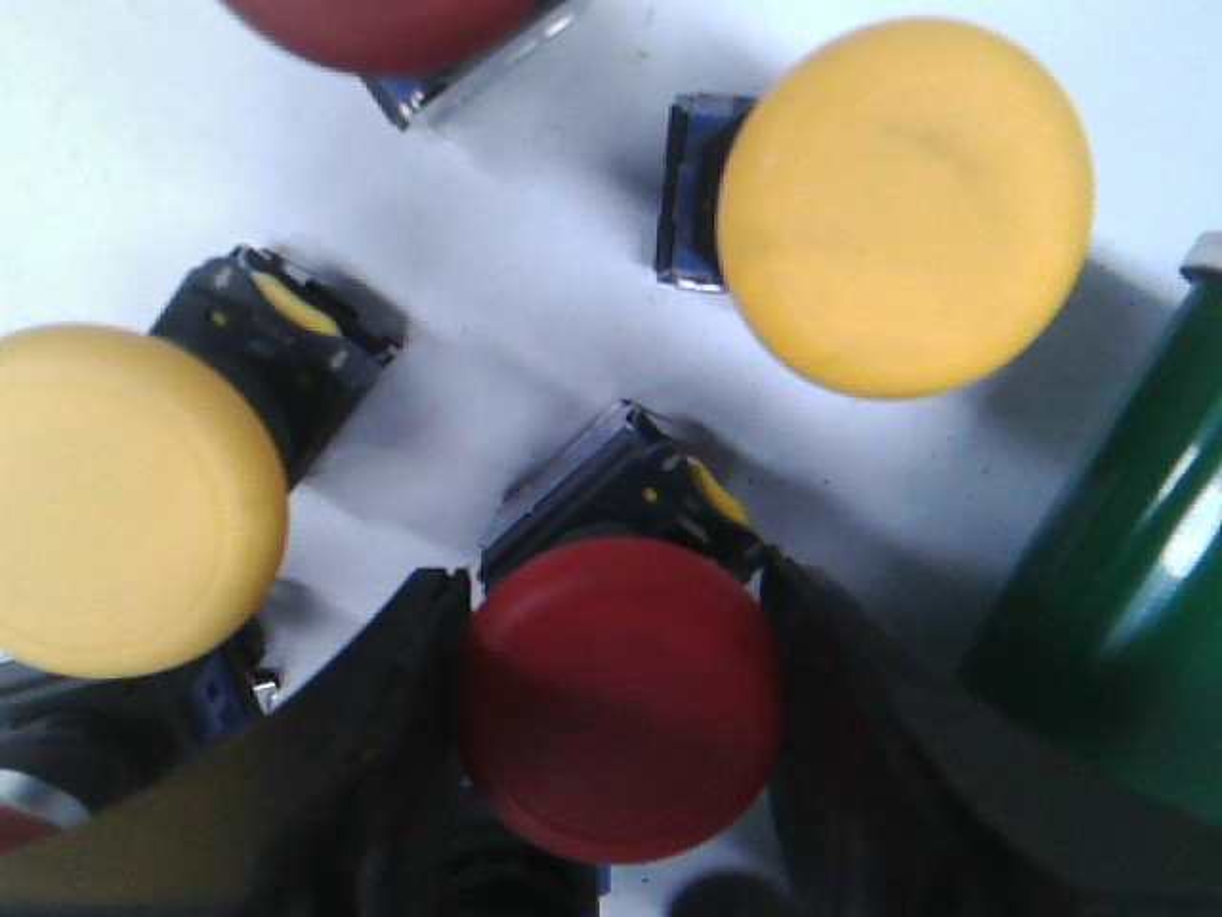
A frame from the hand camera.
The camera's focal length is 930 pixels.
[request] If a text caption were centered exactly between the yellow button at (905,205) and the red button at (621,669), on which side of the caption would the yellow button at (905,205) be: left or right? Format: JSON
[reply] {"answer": "right"}
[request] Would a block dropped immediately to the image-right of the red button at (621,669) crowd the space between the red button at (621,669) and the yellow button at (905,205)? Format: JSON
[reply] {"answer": "yes"}
